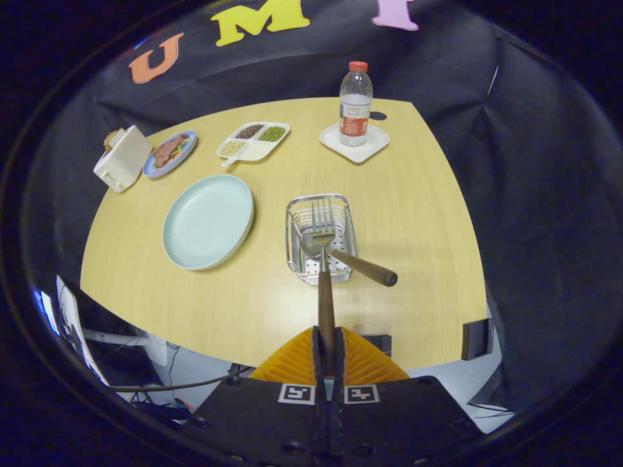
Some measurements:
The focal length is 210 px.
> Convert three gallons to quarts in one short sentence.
Three gallons equal 12 quarts.
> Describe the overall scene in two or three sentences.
A light wooden table is set with tableware, a bottle, a compartment dish and a metal basket, with dark cloth and colorful letters behind it. A gripper with orange fingers reaches in from the bottom, holding a fork.
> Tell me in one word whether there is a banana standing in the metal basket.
No
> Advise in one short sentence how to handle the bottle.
Grip it gently around the middle and keep it upright while lifting.
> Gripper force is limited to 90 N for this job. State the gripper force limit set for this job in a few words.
90 N
> Seen from the camera, which is farther off, the spot at pixel <317, 189> or the divided dish located at <253, 141>?
the divided dish located at <253, 141>
> How far is it from the white square coaster located at <376, 144> over to the spot at pixel <421, 152>?
about 10.6 cm
